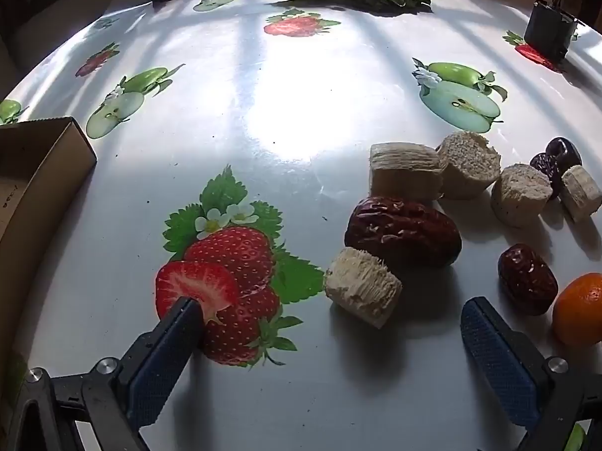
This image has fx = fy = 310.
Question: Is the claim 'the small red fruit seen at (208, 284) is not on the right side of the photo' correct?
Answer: yes

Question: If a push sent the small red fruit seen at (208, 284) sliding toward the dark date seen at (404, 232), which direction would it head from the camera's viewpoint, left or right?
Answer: right

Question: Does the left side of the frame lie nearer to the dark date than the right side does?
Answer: no

